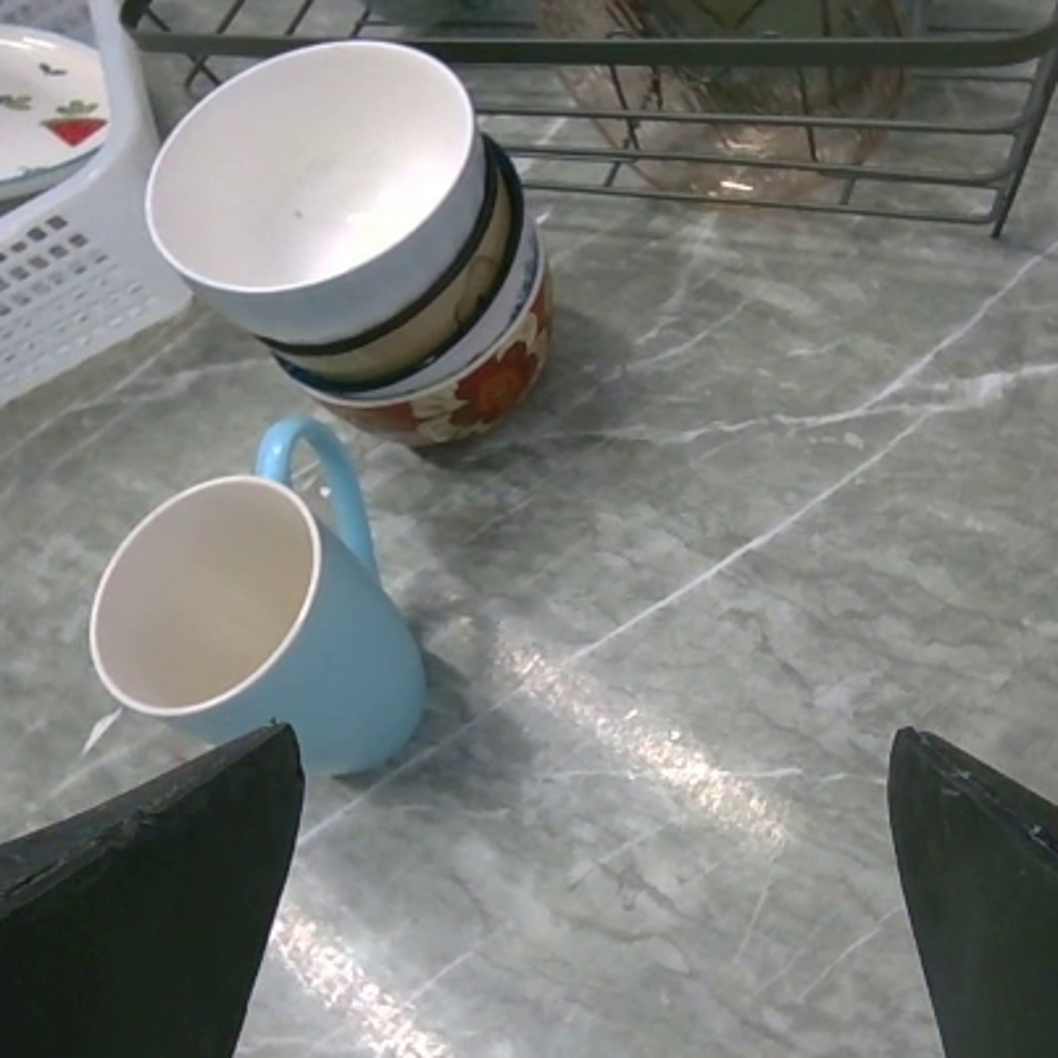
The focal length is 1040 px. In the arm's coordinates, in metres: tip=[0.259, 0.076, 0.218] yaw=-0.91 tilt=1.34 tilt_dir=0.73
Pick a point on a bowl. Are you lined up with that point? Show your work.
Bowl: pixel (317, 196)
Spot straight below the gripper: (782, 963)
Error right in the picture ≈ -0.140 m
Error up in the picture ≈ 0.257 m
Picture right, in the arm's axes = (cos(yaw), sin(yaw)) = (cos(-0.91), sin(-0.91)) = (0.614, -0.790)
Picture up, in the arm's axes = (-sin(yaw), cos(yaw)) = (0.790, 0.614)
Move = error right · picture right + error up · picture up = -0.140 · (0.614, -0.790) + 0.257 · (0.790, 0.614) = (0.117, 0.268) m
Goal = tip + move = (0.259, 0.076) + (0.117, 0.268) = (0.376, 0.344) m
Distance to move = √(0.117² + 0.268²) = 0.292 m
Lined up (within 0.02 m)? 0.292 ≥ 0.02, so no
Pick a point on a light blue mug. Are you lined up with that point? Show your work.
Light blue mug: pixel (246, 617)
Spot straight below the gripper: (782, 963)
Error right in the picture ≈ -0.180 m
Error up in the picture ≈ 0.117 m
Picture right, in the arm's axes = (cos(yaw), sin(yaw)) = (cos(-0.91), sin(-0.91)) = (0.614, -0.790)
Picture up, in the arm's axes = (-sin(yaw), cos(yaw)) = (0.790, 0.614)
Move = error right · picture right + error up · picture up = -0.180 · (0.614, -0.790) + 0.117 · (0.790, 0.614) = (-0.018, 0.214) m
Goal = tip + move = (0.259, 0.076) + (-0.018, 0.214) = (0.241, 0.290) m
Distance to move = √((-0.018)² + 0.214²) = 0.215 m
Lined up (within 0.02 m)? 0.215 ≥ 0.02, so no
